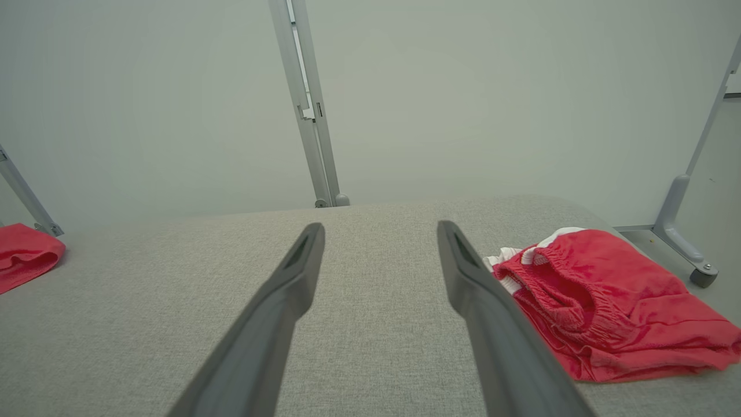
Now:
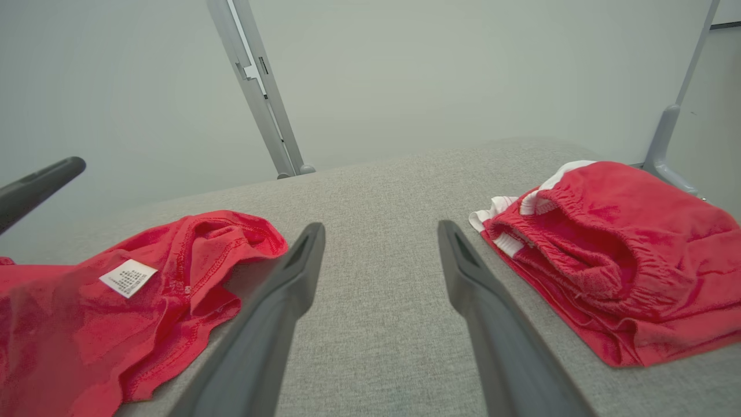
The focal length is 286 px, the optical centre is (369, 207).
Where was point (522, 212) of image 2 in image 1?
[522, 262]
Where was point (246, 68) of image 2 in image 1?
[305, 110]
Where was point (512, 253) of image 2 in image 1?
[512, 292]
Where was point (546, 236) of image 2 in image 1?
[538, 281]
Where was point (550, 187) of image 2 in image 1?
[544, 246]
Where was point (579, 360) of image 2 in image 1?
hidden
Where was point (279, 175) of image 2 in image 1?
[317, 200]
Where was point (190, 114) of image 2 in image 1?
[250, 142]
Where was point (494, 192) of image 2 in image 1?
[504, 242]
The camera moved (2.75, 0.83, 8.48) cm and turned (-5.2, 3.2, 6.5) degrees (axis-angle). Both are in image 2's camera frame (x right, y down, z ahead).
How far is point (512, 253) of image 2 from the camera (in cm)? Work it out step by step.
Same point in image 1: (512, 292)
Lens distortion: small
Corrected for the turn = (512, 292) rotated by (5.2, -3.2, -6.5) degrees = (497, 248)
Shift in x = 497 − 512 = -15 px
Pixels from centre = 497 − 369 = 128 px
Depth = (focal length × move right − pixels from centre × move ahead) / shift = (286 × 2.75 − 128 × 8.48) / (-15) = (786.5 − 1085.44) / (-15) = -298.94 / (-15) = 19.9 cm
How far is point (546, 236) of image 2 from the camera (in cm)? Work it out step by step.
Same point in image 1: (538, 281)
Lens distortion: small
Corrected for the turn = (538, 281) rotated by (5.2, -3.2, -6.5) degrees = (520, 234)
Shift in x = 520 − 546 = -26 px
Pixels from centre = 520 − 369 = 151 px
Depth = (focal length × move right − pixels from centre × move ahead) / shift = (286 × 2.75 − 151 × 8.48) / (-26) = (786.5 − 1280.48) / (-26) = -493.98 / (-26) = 19.0 cm
